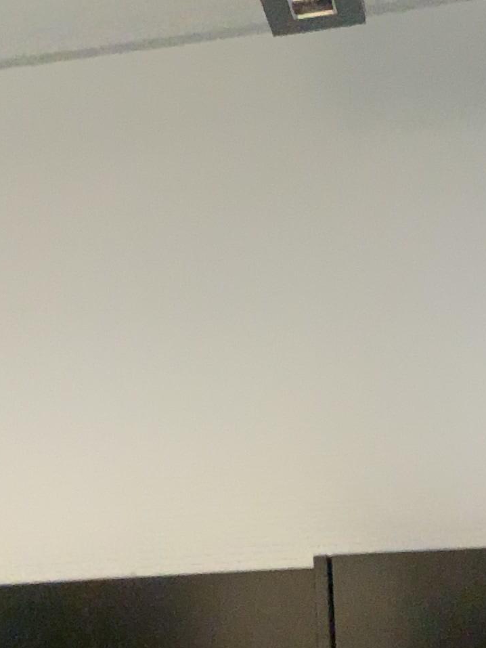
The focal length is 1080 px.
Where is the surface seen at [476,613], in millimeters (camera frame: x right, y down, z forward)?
(278, 345, 1268)

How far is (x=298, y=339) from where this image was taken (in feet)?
6.68

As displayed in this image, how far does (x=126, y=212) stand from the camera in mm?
2182

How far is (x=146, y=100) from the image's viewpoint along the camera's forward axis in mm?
2237

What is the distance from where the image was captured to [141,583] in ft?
5.43

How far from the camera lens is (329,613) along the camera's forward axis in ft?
4.89

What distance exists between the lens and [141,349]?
6.89ft

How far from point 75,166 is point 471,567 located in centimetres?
129

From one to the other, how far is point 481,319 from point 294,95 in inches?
23.2

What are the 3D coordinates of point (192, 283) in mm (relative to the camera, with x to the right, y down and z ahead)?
(-98, -77, 2112)

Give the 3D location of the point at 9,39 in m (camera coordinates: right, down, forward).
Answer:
(-0.49, -0.59, 2.33)

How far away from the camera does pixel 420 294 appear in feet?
6.58

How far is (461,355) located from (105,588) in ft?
2.50

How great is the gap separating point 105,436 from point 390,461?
54 cm

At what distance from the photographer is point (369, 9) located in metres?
2.17

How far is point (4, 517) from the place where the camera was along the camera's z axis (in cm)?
207
